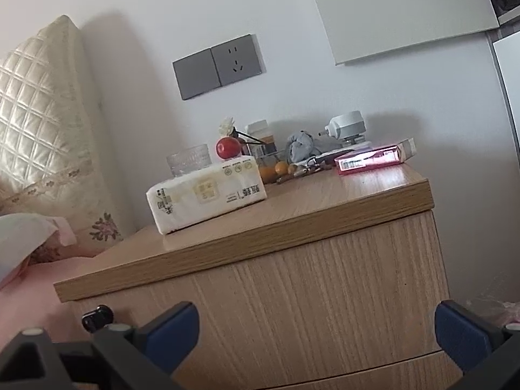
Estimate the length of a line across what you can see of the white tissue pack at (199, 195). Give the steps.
True size ≈ 13.2 cm
Edge pixels: (152, 212), (259, 174)
Apparent size = √((259 - 152)² + (212 - 174)²) = 114 px
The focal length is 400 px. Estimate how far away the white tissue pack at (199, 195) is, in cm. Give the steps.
Distance = focal length · true size / apparent size = 400 · 13.2 / 114 = 46.3 cm
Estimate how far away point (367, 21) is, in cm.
70.3
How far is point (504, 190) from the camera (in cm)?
79.0
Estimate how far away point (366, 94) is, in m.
0.755
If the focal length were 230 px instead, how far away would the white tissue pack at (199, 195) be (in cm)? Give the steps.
Distance = focal length · true size / apparent size = 230 · 13.2 / 114 = 26.6 cm
